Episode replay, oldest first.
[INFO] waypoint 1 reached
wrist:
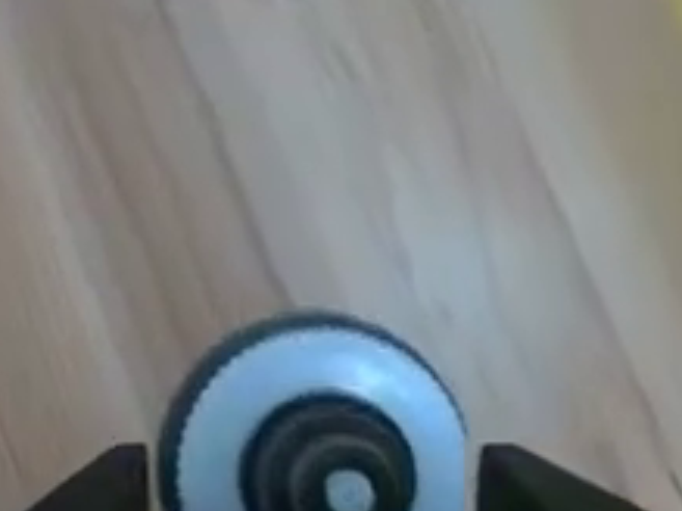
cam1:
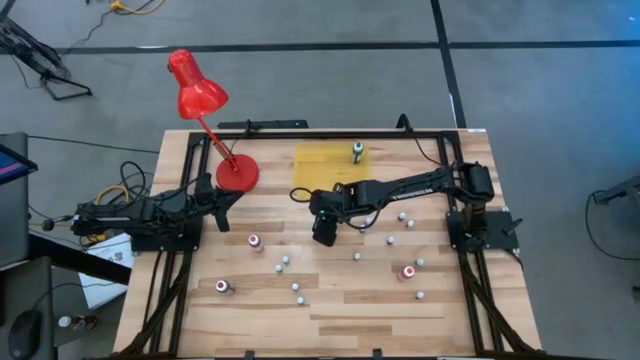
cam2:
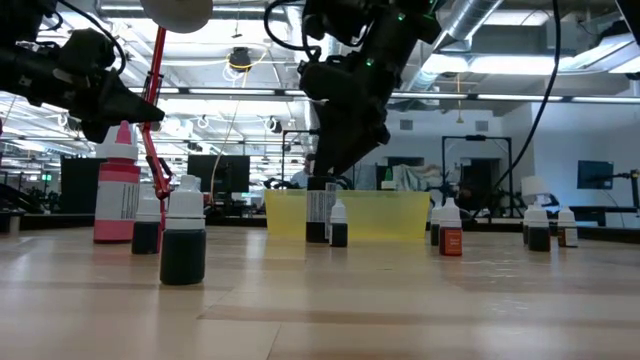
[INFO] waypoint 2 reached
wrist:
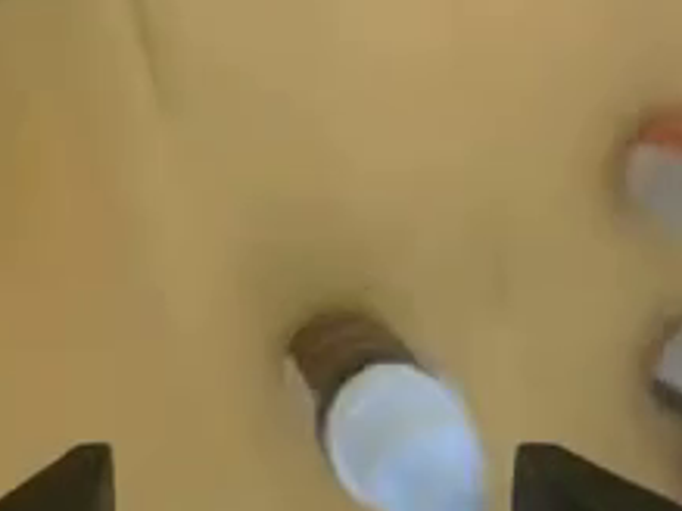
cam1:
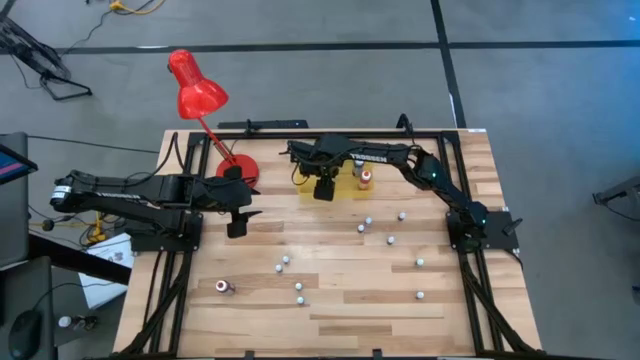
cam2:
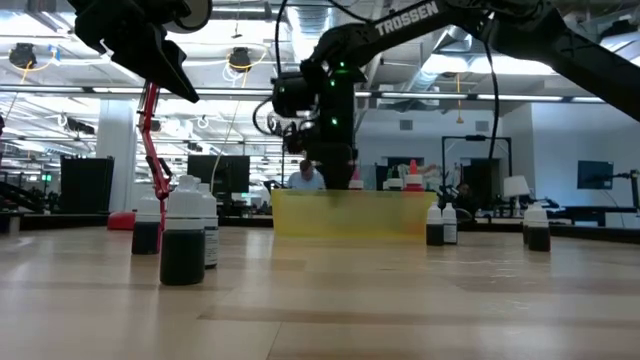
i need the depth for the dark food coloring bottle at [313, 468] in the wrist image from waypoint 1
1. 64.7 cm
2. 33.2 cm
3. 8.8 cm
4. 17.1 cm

3.

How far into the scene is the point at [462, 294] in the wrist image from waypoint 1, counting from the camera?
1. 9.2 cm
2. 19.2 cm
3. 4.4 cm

2.

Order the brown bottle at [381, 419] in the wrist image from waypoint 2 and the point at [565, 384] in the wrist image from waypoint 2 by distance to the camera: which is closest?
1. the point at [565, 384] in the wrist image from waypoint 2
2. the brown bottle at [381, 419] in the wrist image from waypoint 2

2.

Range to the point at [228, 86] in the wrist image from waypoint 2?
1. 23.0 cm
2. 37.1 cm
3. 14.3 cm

3.

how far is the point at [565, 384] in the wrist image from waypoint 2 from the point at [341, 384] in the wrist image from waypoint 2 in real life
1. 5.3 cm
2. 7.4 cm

1.

